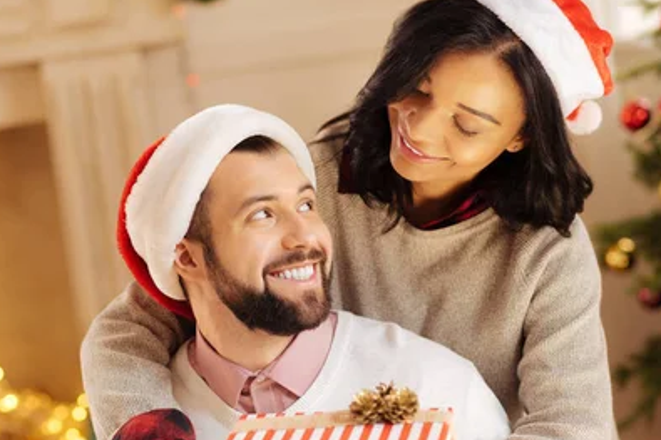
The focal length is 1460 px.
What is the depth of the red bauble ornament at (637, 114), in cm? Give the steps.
Opposite edges: (619, 116), (652, 116)
True size ~ 7.2 cm
Size in pixels = 652 - 619 = 33 px
Depth = focal length * true size / size in pixels = 1460 * 7.2 / 33 = 318.5 cm
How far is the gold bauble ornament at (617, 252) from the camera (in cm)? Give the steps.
Opposite edges: (621, 237), (620, 272)
True size ~ 7.8 cm
Size in pixels = sqrt((621 - 620)**2 + (272 - 237)**2) = 35 px
Depth = focal length * true size / size in pixels = 1460 * 7.8 / 35 = 325.4 cm
